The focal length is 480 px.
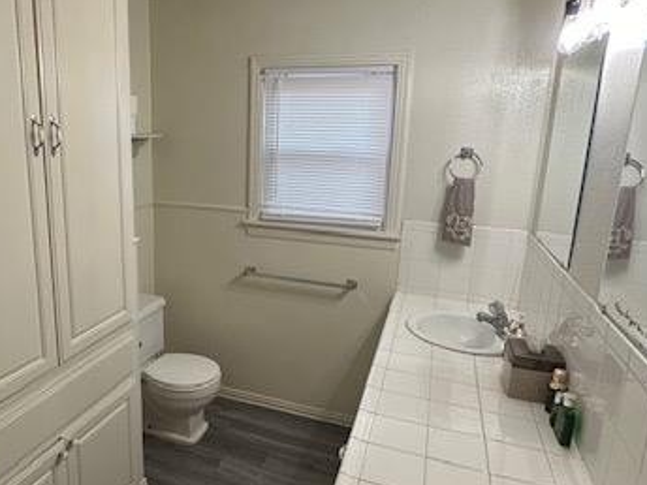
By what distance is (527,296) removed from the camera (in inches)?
89.1

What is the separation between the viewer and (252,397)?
2.82 m

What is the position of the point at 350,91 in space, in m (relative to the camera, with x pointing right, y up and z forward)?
(0.11, 0.76, 2.41)

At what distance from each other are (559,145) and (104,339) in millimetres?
1912

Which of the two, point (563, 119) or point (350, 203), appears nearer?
point (563, 119)

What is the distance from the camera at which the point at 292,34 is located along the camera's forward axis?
238 cm

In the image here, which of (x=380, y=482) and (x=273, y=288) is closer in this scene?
(x=380, y=482)

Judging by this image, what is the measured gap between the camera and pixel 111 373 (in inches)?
66.4

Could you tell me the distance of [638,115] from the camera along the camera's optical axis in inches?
51.2

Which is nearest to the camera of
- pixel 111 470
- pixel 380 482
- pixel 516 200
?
pixel 380 482

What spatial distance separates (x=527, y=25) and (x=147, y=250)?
2.24m

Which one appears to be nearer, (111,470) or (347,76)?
(111,470)

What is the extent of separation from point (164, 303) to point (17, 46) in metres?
1.74

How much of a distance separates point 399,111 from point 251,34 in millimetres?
859

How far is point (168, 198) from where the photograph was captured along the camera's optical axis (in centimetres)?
270

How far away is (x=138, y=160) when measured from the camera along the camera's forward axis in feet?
8.38

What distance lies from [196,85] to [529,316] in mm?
1975

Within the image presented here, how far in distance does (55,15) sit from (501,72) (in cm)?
184

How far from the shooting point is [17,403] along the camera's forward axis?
127cm

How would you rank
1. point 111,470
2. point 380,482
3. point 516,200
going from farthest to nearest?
point 516,200, point 111,470, point 380,482

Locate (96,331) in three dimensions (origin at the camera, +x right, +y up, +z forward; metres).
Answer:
(-0.80, -0.31, 1.57)

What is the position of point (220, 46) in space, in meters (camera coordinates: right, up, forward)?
(-0.56, 1.05, 2.45)

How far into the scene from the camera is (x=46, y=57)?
1226 mm
